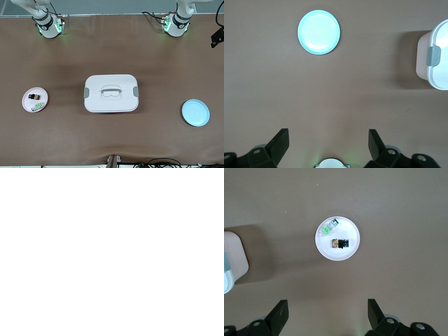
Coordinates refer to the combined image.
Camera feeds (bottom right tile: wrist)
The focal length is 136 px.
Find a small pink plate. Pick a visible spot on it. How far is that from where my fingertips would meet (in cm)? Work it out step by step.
Where the fingertips would meet: at (328, 301), depth ~ 16.4 cm
Small pink plate: at (346, 253), depth ~ 58.4 cm
Ahead = object depth - fingertip depth = 58.4 - 16.4 = 42.0 cm
Right of the fingertips ~ 5.3 cm
Down from the fingertips ~ -5.4 cm
Distance = sqrt(ahead**2 + right**2 + down**2) = sqrt(42.0**2 + 5.3**2 + (-5.4)**2) = 42.7 cm
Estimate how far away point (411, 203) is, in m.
0.536
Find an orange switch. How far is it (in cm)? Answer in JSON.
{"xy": [340, 243], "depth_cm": 55.2}
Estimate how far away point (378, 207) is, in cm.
54.3
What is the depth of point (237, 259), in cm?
52.6
